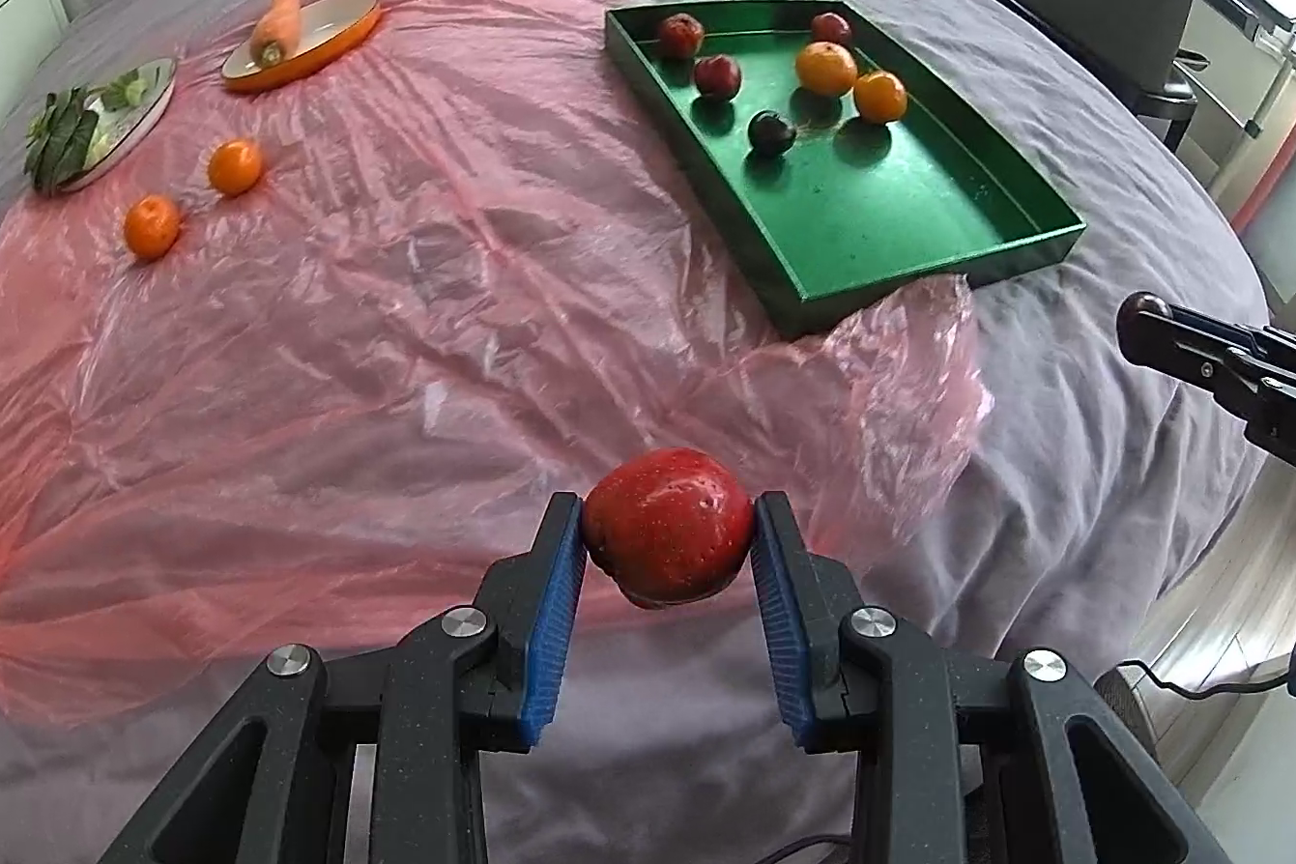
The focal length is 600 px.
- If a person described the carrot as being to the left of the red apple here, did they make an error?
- no
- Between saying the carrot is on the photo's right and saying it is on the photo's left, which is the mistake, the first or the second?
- the first
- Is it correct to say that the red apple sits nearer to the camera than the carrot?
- yes
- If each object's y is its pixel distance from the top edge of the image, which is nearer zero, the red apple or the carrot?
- the carrot
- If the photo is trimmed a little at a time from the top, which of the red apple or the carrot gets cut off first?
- the carrot
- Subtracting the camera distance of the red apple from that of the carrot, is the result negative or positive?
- positive
